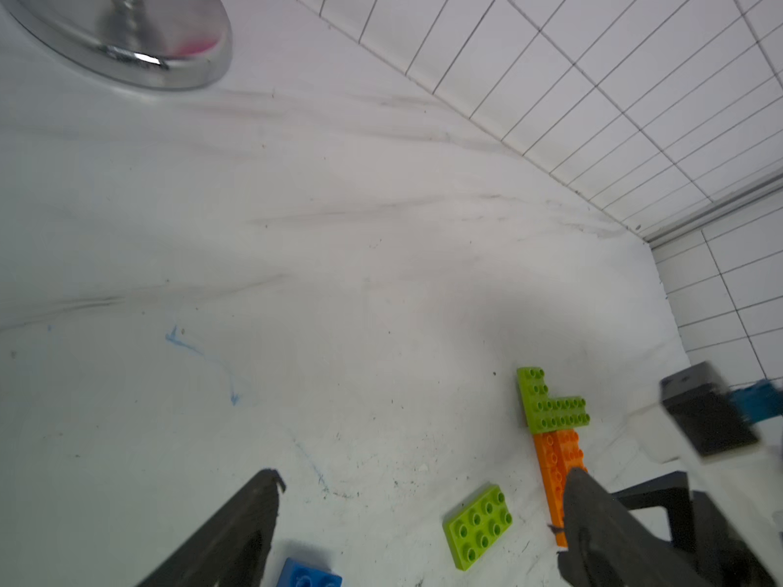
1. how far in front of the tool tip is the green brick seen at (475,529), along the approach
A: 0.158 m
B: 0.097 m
B
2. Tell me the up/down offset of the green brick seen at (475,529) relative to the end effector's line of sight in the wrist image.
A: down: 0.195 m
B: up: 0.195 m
A
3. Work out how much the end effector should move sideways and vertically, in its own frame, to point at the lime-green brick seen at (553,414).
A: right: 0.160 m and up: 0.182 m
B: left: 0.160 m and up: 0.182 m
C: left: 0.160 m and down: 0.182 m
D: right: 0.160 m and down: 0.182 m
D
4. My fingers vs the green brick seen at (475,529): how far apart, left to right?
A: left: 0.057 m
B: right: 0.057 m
B
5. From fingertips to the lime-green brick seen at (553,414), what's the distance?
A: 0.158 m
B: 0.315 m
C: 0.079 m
B
